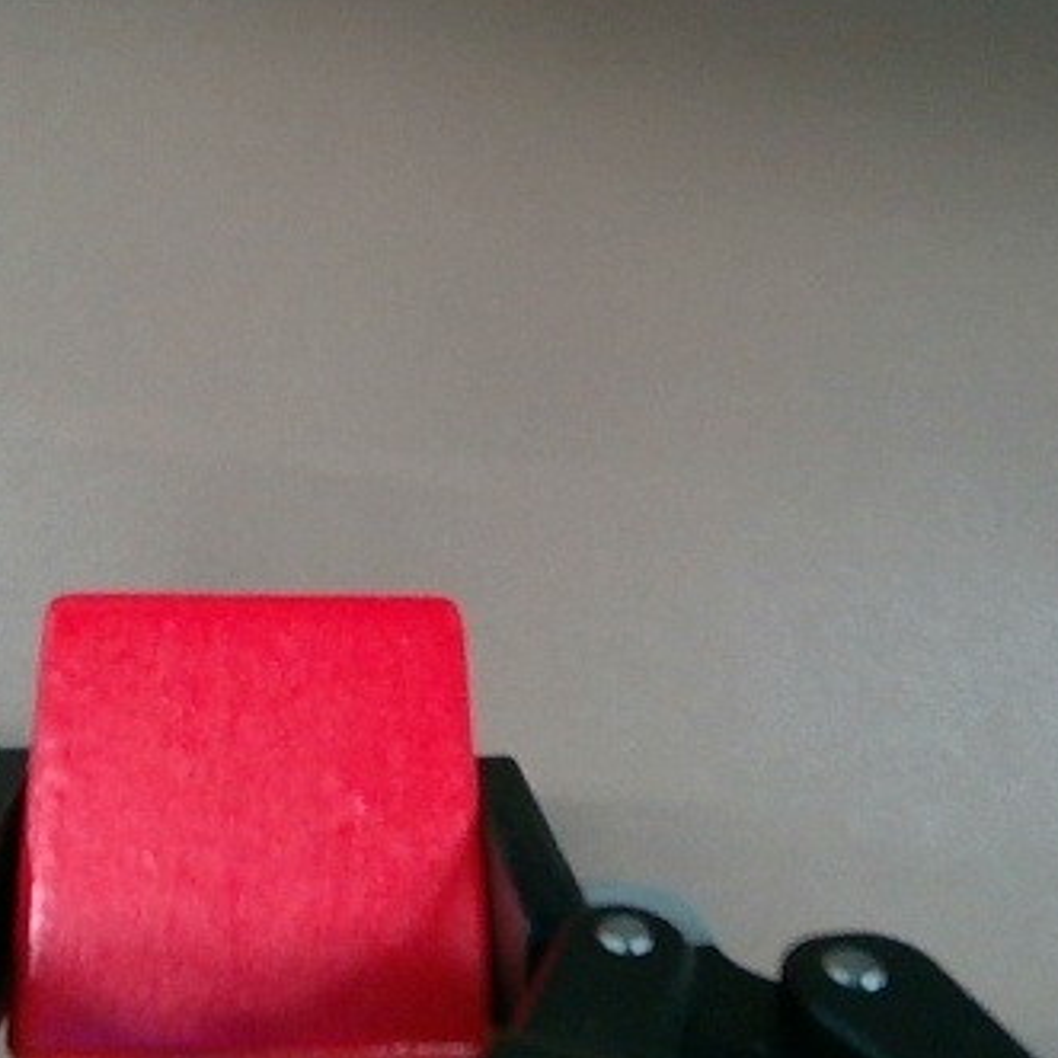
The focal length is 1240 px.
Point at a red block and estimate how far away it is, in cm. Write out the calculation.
Position in the image: (250, 871)
Edge pixels: (27, 834), (477, 834)
Size in the image = 477 - 27 = 450 px
Actual size: about 5.0 cm
Depth = focal length * actual size / size in the image = 1240 * 5.0 / 450 = 13.8 cm
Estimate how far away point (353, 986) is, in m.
0.130
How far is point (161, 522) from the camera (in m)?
0.269
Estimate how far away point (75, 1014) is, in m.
0.126
